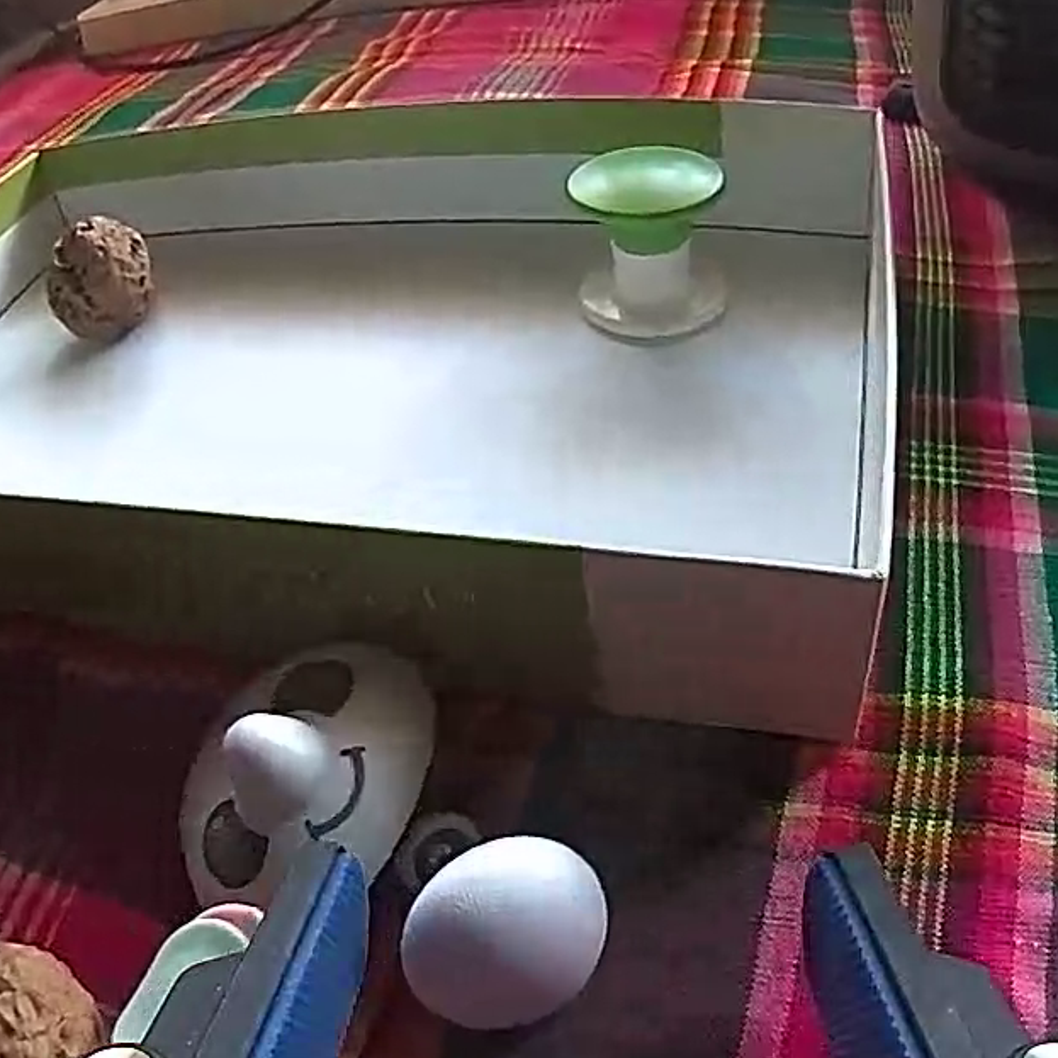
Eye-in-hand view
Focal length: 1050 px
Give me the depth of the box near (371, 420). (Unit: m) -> 0.211
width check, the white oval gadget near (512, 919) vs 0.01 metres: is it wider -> yes
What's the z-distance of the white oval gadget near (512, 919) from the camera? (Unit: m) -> 0.115
